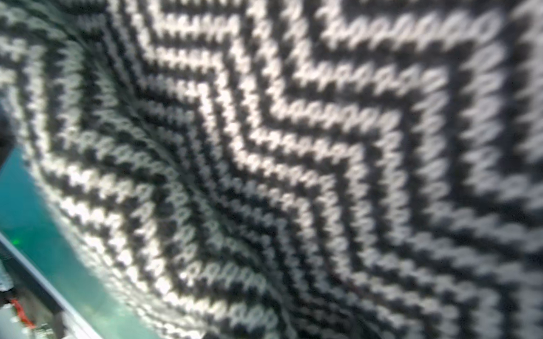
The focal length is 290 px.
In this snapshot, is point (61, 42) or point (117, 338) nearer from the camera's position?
point (61, 42)

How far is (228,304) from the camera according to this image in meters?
0.084

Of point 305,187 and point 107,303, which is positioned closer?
point 305,187

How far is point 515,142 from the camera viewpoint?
0.060 metres

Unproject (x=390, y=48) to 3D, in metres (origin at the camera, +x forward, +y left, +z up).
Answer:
(0.063, -0.026, 0.025)

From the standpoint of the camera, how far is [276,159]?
0.088m

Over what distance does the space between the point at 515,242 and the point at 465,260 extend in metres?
0.012

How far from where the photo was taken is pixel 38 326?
0.315 meters

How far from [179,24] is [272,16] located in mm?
31

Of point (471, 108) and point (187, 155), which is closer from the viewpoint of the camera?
point (471, 108)

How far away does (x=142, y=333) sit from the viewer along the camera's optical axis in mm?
217

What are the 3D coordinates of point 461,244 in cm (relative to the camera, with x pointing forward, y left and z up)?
(7.2, -5.0, -1.8)

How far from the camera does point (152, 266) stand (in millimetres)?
89

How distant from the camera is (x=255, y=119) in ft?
0.283

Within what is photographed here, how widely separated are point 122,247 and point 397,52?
9.2cm

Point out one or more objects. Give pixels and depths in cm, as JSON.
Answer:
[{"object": "scarf", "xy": [314, 138], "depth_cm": 8.0}]

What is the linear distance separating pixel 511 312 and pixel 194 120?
0.345 feet

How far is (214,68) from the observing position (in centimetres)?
8.6
